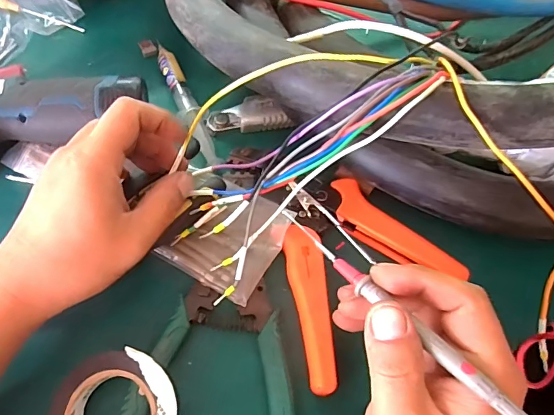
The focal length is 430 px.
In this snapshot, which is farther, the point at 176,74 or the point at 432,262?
the point at 176,74

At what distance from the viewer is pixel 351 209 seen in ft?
1.036

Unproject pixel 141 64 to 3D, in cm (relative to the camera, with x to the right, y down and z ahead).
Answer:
(-13.1, -13.6, 40.4)

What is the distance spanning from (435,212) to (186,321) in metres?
0.187

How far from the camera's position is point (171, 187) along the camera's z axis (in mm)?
253

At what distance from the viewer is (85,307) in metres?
0.270

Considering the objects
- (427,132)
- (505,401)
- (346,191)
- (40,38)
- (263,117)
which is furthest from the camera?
(40,38)

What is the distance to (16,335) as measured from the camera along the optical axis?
206 mm

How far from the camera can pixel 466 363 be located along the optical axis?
0.622ft

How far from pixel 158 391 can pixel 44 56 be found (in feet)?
1.111

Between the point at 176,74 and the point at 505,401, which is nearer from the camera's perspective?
the point at 505,401

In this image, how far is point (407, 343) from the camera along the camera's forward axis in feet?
0.634

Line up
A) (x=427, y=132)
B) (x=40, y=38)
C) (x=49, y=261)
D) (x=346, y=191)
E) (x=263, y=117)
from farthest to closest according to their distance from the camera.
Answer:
(x=40, y=38), (x=263, y=117), (x=346, y=191), (x=427, y=132), (x=49, y=261)

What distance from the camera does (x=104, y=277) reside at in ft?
0.743

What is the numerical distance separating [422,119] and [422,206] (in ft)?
0.223

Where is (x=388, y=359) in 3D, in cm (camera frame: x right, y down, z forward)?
(4.9, 6.7, 19.3)

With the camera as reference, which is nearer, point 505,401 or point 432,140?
point 505,401

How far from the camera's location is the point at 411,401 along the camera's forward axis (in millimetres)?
188

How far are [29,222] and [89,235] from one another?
36mm

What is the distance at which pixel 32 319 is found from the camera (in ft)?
0.682

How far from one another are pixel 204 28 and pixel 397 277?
8.85 inches

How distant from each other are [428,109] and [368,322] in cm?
13.8

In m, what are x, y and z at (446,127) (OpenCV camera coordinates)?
(0.101, -0.048, 0.273)
